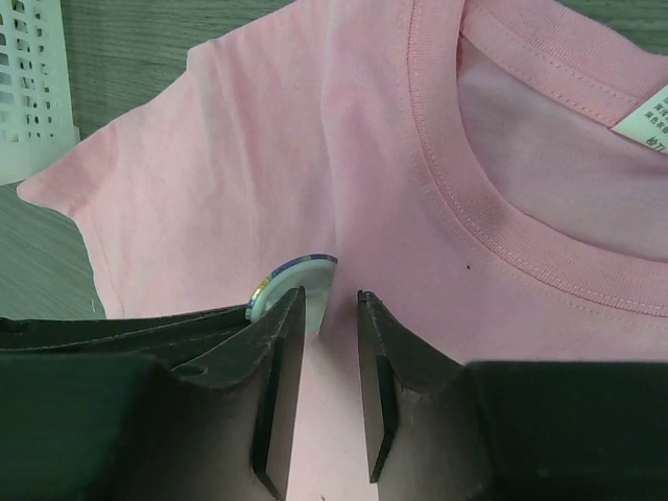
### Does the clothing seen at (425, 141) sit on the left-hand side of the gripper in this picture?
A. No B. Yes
A

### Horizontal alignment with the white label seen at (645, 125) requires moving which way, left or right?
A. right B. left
A

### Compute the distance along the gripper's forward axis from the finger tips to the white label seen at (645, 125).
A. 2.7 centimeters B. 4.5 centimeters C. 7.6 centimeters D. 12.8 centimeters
A

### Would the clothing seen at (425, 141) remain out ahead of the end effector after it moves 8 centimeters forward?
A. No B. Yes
A

